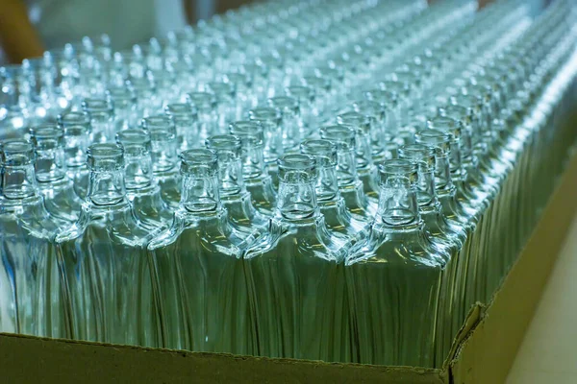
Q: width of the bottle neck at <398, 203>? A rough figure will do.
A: 3 cm.
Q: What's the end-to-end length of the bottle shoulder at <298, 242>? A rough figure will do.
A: 7 cm.
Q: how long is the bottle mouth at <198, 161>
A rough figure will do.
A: 3 cm.
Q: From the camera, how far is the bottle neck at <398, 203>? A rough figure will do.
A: 103 cm.
